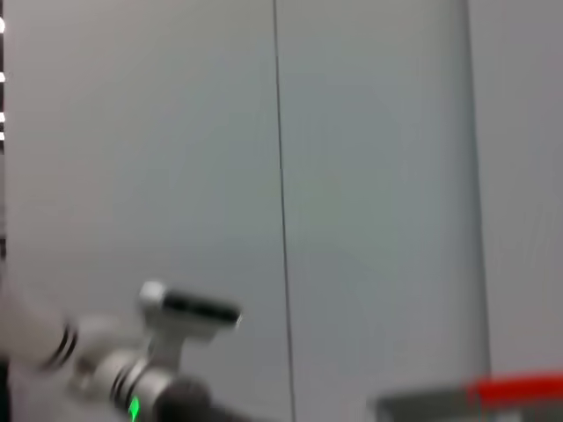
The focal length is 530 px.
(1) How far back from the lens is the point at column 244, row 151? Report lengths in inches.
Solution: Roughly 32.2 in
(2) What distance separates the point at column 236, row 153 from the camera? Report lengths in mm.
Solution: Roughly 816 mm
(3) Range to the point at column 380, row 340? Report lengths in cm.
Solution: Roughly 87.6 cm
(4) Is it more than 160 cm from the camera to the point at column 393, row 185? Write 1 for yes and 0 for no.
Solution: 0
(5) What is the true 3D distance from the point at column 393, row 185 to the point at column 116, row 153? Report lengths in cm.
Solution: Roughly 43.8 cm
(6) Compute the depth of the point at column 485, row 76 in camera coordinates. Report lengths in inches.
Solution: Roughly 33.3 in
